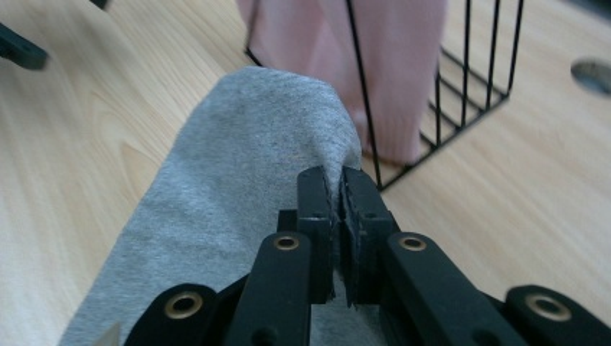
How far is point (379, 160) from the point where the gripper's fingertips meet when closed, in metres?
0.144

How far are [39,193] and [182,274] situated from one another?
0.139 meters

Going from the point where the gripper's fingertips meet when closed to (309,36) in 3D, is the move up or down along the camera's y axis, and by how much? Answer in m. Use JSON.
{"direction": "up", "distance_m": 0.098}

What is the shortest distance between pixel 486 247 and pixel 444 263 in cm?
18.2

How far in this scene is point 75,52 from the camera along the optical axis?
0.306 metres

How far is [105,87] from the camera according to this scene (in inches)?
11.17

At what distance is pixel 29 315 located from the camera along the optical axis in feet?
0.623

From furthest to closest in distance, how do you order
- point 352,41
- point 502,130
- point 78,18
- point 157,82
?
point 78,18 → point 157,82 → point 502,130 → point 352,41

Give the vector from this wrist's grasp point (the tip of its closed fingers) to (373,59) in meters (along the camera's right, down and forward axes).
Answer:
(0.031, -0.071, 0.067)

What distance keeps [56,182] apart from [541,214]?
0.360m

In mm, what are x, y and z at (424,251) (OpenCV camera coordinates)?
(25, 17, 66)

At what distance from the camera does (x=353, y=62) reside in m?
0.185

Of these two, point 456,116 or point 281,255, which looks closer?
point 281,255

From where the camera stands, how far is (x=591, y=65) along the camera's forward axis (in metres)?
0.303

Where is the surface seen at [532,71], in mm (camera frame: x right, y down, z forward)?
(218, -97, 298)

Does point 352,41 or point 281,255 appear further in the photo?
point 352,41

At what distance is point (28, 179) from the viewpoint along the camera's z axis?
235mm

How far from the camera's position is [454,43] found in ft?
1.038

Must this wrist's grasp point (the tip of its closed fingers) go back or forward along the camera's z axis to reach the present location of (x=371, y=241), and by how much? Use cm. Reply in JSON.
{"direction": "back", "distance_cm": 3.8}

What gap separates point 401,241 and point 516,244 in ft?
0.637

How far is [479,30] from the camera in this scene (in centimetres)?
32.6

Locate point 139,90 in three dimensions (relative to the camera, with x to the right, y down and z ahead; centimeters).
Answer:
(-15.0, -7.5, 28.2)

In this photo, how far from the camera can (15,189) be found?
0.758ft

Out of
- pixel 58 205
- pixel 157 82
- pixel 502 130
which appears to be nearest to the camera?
pixel 58 205

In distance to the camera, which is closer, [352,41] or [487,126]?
[352,41]

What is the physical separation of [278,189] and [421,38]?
0.106 m

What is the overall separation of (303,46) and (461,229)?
0.558ft
